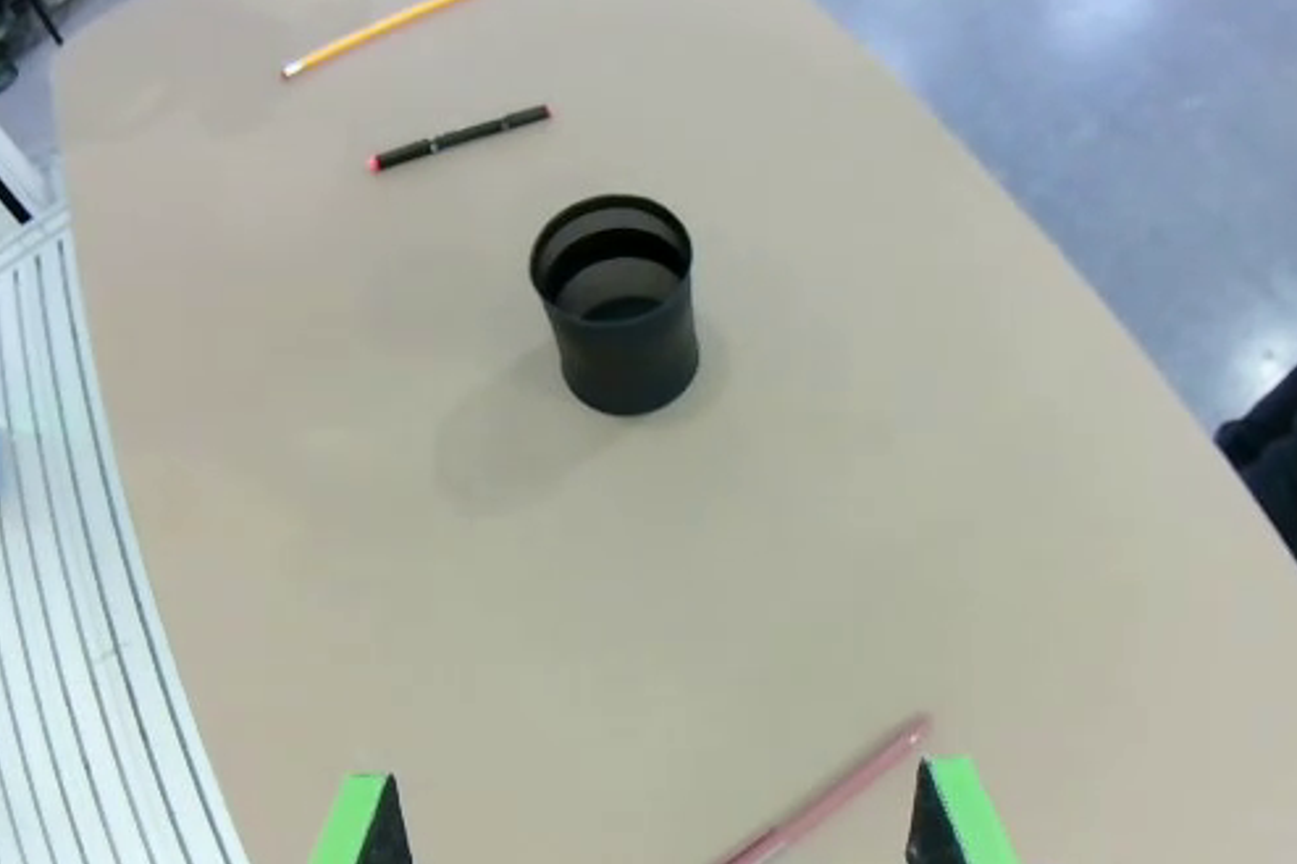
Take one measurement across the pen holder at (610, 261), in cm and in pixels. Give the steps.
True size ≈ 12.0 cm
Edge pixels: (608, 197), (620, 412)
Size in the image = √((620 − 608)² + (412 − 197)²) = 215 px
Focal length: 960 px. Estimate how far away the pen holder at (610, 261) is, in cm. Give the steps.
Distance from the camera = focal length × true size ÷ size in the image = 960 × 12.0 ÷ 215 = 53.6 cm
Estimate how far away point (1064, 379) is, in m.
0.529
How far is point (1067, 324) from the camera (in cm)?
54.3
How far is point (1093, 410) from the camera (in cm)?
52.1
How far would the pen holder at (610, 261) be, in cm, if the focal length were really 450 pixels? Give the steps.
Distance from the camera = focal length × true size ÷ size in the image = 450 × 12.0 ÷ 215 = 25.1 cm
